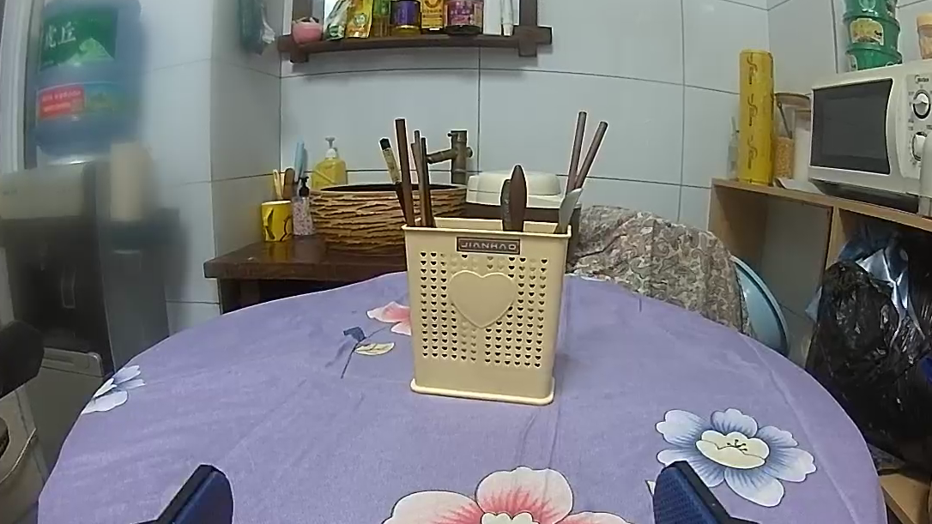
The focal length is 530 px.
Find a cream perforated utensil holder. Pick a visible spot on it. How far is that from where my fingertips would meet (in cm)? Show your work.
Where the fingertips would meet: at (447, 463), depth ≈ 12.9 cm
Cream perforated utensil holder: at (481, 285), depth ≈ 44.4 cm
Ahead = object depth - fingertip depth = 44.4 - 12.9 = 31.5 cm
Right of the fingertips ≈ 3.2 cm
Down from the fingertips ≈ -6.4 cm
Total distance = √(ahead² + right² + down²) = √(31.5² + 3.2² + (-6.4)²) = 32.3 cm
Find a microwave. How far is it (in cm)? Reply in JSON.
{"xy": [872, 118], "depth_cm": 70.3}
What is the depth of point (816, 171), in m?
0.943
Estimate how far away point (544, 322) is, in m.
0.445
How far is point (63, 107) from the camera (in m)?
0.867
